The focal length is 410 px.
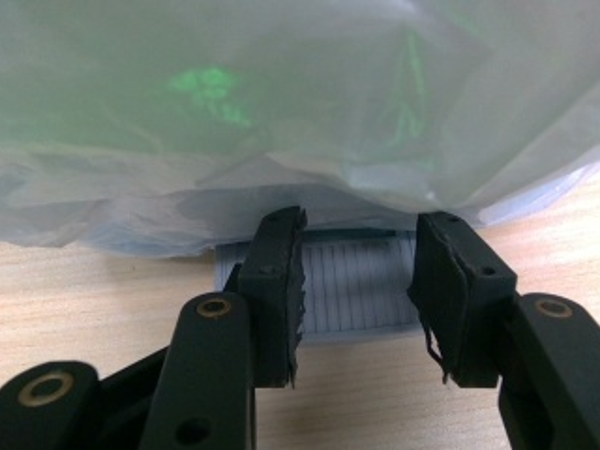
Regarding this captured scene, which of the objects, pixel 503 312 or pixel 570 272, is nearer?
pixel 503 312

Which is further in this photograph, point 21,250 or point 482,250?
point 21,250

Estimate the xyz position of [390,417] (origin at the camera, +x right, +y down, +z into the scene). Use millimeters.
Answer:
(27, 56, 117)

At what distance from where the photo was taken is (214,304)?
0.228 feet

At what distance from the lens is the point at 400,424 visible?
116 millimetres

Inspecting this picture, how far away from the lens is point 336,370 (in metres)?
0.12

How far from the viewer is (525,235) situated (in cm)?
14.1

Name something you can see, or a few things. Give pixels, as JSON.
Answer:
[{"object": "translucent plastic bag", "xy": [304, 113]}]

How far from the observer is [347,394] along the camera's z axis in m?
0.12

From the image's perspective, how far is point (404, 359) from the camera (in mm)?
123

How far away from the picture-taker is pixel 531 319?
0.194 ft

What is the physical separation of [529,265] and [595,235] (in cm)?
2.9

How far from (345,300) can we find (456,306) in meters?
0.04

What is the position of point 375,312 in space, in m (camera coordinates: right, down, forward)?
(0.020, 0.023, 0.107)

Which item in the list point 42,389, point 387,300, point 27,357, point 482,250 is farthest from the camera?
point 27,357

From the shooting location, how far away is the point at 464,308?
70 millimetres

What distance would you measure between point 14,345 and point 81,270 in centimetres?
2.9

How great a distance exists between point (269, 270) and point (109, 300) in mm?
86
